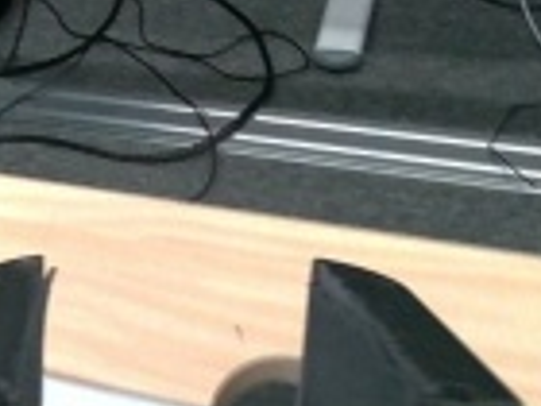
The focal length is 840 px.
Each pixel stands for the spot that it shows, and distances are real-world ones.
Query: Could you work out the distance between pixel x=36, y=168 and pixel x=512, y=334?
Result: ~1.08 m
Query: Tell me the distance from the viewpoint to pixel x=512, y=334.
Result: The camera is 0.31 m from pixel x=512, y=334.
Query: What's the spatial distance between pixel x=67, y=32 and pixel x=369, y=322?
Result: roughly 1.49 m
